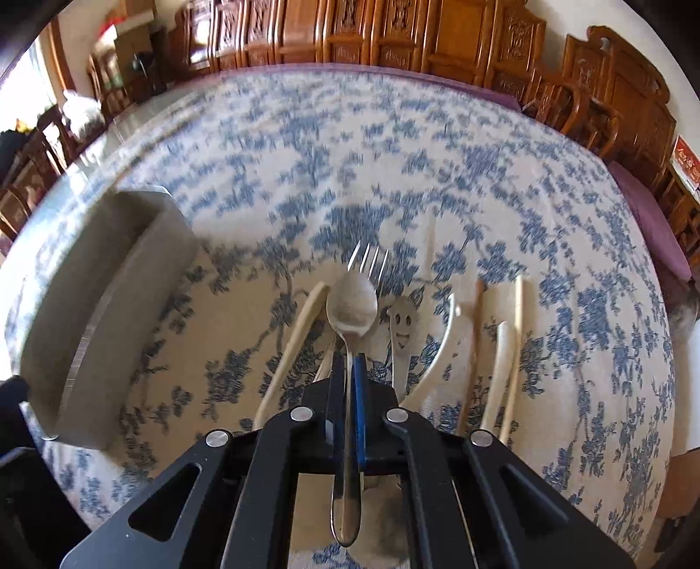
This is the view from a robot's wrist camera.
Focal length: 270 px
<question>Find the distance between the metal spoon at (352, 306) and pixel (334, 110).</question>
<answer>12.7 inches.</answer>
<question>Identify whichever of the fork at (372, 260) and pixel (242, 101) lies farther from the camera.</question>
<answer>Pixel (242, 101).</answer>
<question>How much distance separates the camera from pixel (212, 325)?</question>
<answer>6.6 inches.</answer>
